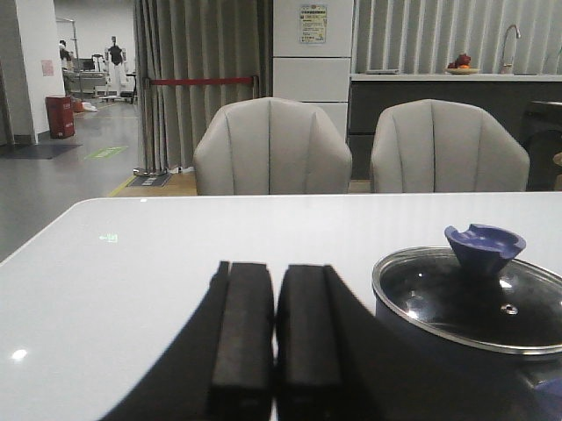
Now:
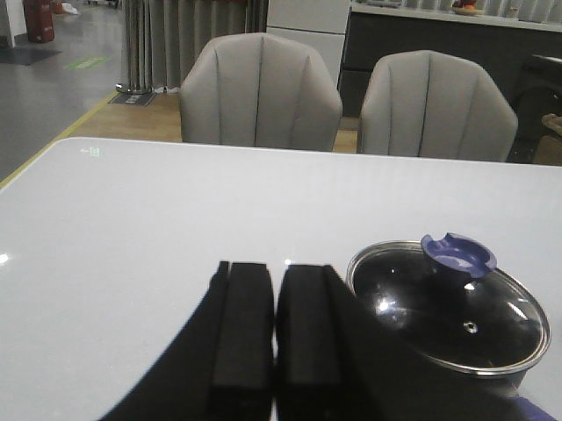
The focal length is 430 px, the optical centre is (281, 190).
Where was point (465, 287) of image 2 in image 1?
[498, 273]
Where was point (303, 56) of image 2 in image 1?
[309, 114]
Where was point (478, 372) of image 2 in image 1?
[524, 351]
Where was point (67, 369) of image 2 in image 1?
[86, 396]
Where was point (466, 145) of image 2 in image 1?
[481, 184]
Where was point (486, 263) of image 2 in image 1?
[515, 244]
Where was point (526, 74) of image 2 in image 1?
[530, 119]
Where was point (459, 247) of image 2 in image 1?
[485, 236]
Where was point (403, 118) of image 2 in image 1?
[413, 164]
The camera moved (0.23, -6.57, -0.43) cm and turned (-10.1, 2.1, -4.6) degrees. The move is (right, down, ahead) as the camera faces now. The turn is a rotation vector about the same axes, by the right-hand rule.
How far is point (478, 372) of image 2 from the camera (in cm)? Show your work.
In image 1: (524, 351)
Lens distortion: small
Without the rotation = (524, 351) rotated by (10.1, -2.1, 4.6) degrees = (482, 284)
Shift in y = 284 − 372 = -88 px
Pixels from centre = 284 − 190 = 94 px
Depth = (focal length × move down − pixels from centre × move ahead) / shift = (430 × (-6.57) − 94 × (-0.43)) / (-88) = (-2825.1 − (-40.42)) / (-88) = -2784.68 / (-88) = 31.6 cm
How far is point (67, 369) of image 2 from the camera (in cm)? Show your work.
In image 1: (86, 396)
Lens distortion: small
Without the rotation = (86, 396) rotated by (10.1, -2.1, 4.6) degrees = (67, 296)
Shift in y = 296 − 369 = -73 px
Pixels from centre = 296 − 190 = 106 px
Depth = (focal length × move down − pixels from centre × move ahead) / shift = (430 × (-6.57) − 106 × (-0.43)) / (-73) = (-2825.1 − (-45.58)) / (-73) = -2779.52 / (-73) = 38.1 cm
